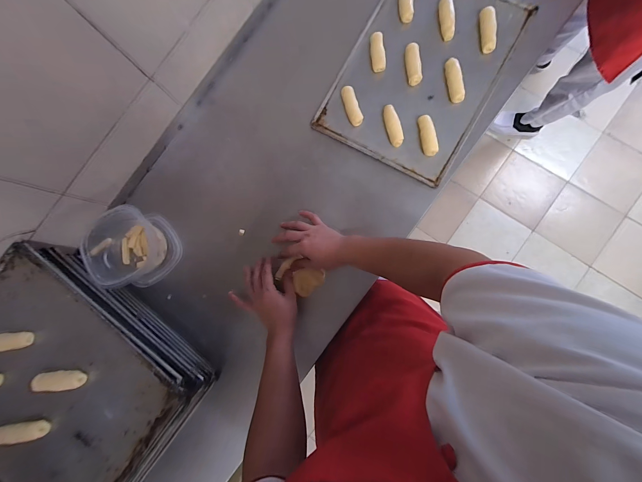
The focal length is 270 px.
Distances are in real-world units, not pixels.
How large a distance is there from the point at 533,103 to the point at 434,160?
1.252 m

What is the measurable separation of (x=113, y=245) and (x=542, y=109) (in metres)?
1.655

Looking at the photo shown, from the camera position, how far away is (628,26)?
73.9 cm

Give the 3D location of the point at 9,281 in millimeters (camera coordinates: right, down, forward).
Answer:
(-659, 85, 577)

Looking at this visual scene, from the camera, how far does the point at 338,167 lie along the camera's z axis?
0.642m

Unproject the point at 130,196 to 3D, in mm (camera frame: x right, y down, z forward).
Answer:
(-501, -118, 718)

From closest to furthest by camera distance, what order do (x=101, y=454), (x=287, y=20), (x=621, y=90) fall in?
1. (x=101, y=454)
2. (x=287, y=20)
3. (x=621, y=90)

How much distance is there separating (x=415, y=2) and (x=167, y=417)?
100.0 cm

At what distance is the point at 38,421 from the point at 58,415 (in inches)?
1.40

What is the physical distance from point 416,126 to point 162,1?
564 mm

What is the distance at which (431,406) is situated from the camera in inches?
8.56

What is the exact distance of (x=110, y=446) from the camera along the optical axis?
49.3 centimetres

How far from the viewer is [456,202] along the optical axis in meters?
1.431

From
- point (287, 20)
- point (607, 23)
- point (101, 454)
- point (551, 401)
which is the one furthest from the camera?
point (607, 23)

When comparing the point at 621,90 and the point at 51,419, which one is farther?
the point at 621,90

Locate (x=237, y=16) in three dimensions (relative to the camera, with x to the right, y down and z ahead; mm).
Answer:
(-201, -542, 660)

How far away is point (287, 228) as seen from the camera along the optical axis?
599 mm

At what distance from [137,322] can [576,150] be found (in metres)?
2.017

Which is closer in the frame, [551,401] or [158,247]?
[551,401]

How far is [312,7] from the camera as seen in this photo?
717mm

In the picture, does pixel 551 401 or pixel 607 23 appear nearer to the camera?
pixel 551 401

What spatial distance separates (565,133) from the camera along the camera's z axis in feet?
4.669

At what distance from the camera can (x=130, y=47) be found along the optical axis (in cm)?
51.8
